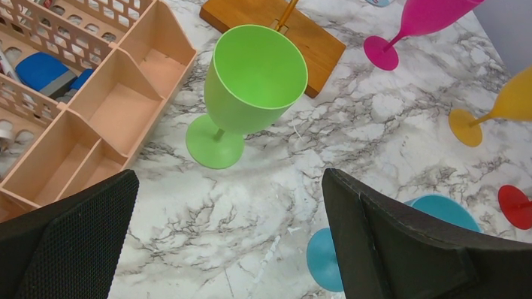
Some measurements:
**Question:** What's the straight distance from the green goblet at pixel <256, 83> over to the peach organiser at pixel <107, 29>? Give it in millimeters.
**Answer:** A string stretched from the green goblet at pixel <256, 83> to the peach organiser at pixel <107, 29> would measure 224mm.

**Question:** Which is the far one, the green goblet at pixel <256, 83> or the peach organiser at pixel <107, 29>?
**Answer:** Of the green goblet at pixel <256, 83> and the peach organiser at pixel <107, 29>, the one farther from the camera is the peach organiser.

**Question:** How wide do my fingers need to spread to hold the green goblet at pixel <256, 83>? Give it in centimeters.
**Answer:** The green goblet at pixel <256, 83> is approximately 6.9cm in width.

